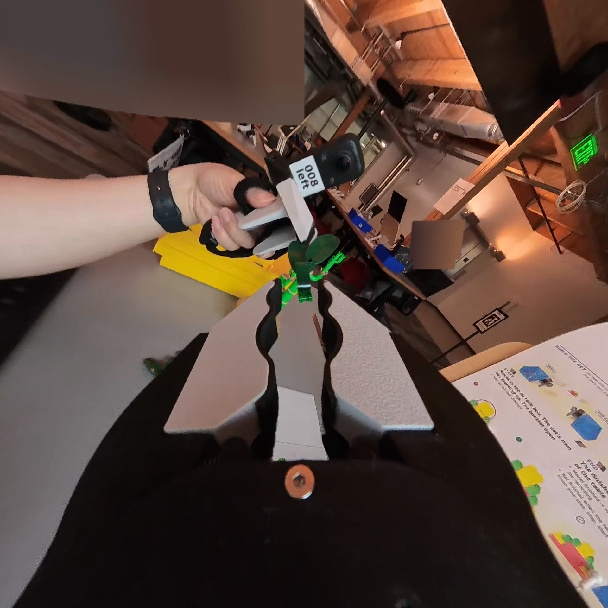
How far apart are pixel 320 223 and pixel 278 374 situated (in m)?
3.88

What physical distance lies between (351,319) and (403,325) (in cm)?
434.8

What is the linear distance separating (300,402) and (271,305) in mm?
401

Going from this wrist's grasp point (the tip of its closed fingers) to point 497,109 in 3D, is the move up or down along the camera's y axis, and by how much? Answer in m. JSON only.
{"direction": "up", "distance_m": 1.929}

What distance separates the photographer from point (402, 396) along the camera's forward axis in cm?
7.1

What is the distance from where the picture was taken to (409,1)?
352.5cm

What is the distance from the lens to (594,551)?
270mm

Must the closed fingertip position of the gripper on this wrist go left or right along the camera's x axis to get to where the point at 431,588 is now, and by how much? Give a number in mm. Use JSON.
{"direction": "right", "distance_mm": 21}

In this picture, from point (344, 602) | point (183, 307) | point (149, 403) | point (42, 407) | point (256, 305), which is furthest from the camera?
point (183, 307)

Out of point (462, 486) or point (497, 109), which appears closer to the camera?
point (462, 486)

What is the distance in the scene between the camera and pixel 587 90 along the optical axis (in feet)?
8.52

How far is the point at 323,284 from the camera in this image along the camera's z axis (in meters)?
0.13

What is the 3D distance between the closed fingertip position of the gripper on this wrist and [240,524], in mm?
121

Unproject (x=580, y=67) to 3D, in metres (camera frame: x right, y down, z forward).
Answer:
(2.458, -2.101, 2.267)

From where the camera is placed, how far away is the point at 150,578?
0.129ft

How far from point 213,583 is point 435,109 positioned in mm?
6101

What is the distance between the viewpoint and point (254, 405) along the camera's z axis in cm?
6.9

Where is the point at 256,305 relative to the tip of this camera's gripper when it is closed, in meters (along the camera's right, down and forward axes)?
(-0.019, 0.014, -0.043)

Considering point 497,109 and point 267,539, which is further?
point 497,109

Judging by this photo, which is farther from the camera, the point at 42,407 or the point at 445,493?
the point at 42,407

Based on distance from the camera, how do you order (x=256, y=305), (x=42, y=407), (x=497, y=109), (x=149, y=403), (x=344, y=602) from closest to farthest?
1. (x=344, y=602)
2. (x=149, y=403)
3. (x=256, y=305)
4. (x=42, y=407)
5. (x=497, y=109)

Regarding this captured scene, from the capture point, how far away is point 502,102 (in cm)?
251.3

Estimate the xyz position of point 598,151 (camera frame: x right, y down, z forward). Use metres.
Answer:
(3.564, -1.842, 3.089)

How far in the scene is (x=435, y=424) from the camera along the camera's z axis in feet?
0.21

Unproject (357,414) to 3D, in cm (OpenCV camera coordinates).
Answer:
(1.4, 2.9, 6.7)

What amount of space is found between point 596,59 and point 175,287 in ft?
12.64

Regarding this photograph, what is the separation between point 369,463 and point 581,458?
1.454ft
